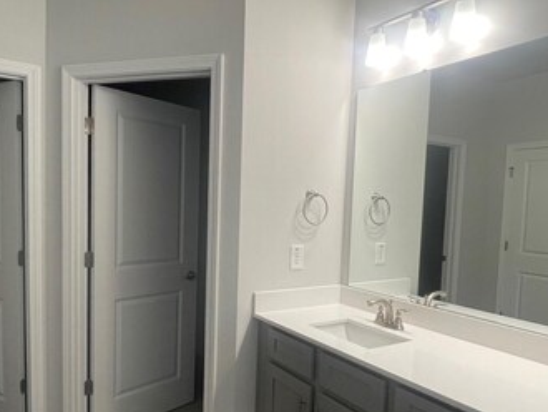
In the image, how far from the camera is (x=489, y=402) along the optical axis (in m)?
1.20

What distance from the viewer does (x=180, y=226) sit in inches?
110

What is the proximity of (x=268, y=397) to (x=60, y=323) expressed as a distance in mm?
1171

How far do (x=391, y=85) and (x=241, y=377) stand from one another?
1616 mm

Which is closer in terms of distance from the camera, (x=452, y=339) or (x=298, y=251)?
(x=452, y=339)

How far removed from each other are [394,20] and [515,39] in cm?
58

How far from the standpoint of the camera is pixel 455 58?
77.7 inches

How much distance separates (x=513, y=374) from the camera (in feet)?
4.81

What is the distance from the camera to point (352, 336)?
2098 millimetres

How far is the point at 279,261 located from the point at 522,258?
103 centimetres

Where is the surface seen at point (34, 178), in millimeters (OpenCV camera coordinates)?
(-1243, -133, 2245)

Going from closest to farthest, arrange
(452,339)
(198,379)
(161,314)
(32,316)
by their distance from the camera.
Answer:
(452,339)
(32,316)
(161,314)
(198,379)

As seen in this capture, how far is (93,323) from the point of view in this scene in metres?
2.34

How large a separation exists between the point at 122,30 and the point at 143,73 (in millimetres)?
245

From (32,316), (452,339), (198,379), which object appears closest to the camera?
(452,339)

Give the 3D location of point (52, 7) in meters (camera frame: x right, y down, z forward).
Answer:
(-1.15, -1.01, 2.31)

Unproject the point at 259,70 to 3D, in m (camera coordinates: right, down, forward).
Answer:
(-0.07, -0.61, 2.09)

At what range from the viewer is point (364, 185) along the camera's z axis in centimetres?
236

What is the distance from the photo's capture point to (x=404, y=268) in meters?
2.16

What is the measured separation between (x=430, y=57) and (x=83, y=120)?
1.72 metres

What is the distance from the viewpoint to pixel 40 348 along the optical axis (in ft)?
7.42

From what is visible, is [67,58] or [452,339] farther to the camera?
[67,58]

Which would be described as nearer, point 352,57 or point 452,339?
point 452,339
